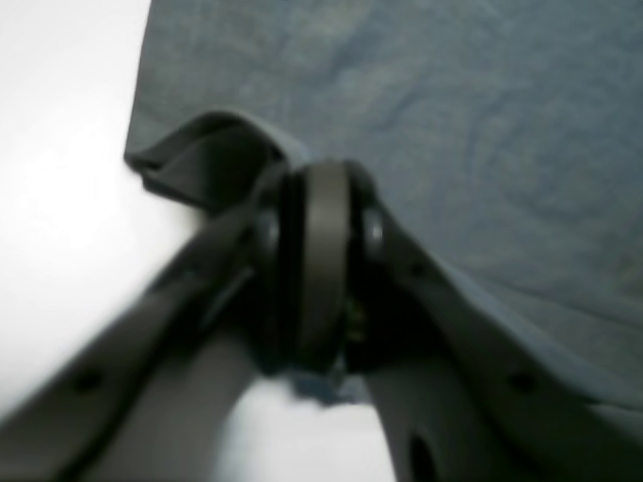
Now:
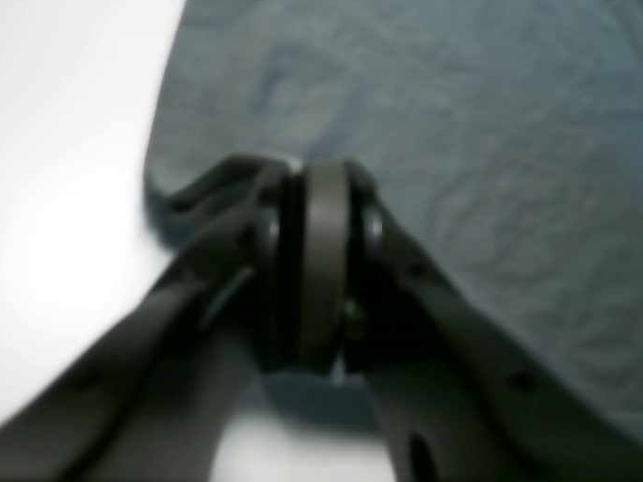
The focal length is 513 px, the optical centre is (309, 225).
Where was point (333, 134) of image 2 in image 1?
[366, 34]
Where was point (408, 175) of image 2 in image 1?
[447, 90]
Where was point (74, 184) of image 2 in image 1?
[56, 71]
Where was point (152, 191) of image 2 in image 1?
[152, 86]
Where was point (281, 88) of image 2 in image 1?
out of view
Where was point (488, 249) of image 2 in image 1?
[530, 182]
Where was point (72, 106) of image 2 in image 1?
out of view
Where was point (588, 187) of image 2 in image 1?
[636, 121]
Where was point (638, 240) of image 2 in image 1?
out of view
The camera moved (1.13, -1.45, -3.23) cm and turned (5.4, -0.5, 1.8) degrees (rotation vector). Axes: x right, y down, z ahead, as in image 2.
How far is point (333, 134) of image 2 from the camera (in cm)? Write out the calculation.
Same point in image 1: (366, 34)
Lens distortion: small
Corrected for the turn = (366, 34) rotated by (-5.4, 0.5, -1.8) degrees = (364, 85)
Parallax in y = 85 - 134 = -49 px
Pixels from centre = 85 - 225 = -140 px
Depth = (focal length * move down - pixels from centre * move ahead) / parallax = (513 * (-1.45) - (-140) * (-3.23)) / (-49) = (-743.85 - 452.2) / (-49) = -1196.05 / (-49) = 24.4 cm
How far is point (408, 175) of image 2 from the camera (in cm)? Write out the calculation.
Same point in image 1: (447, 90)
Lens distortion: small
Corrected for the turn = (447, 90) rotated by (-5.4, 0.5, -1.8) degrees = (445, 136)
Parallax in y = 136 - 175 = -39 px
Pixels from centre = 136 - 225 = -89 px
Depth = (focal length * move down - pixels from centre * move ahead) / parallax = (513 * (-1.45) - (-89) * (-3.23)) / (-39) = (-743.85 - 287.47) / (-39) = -1031.32 / (-39) = 26.4 cm
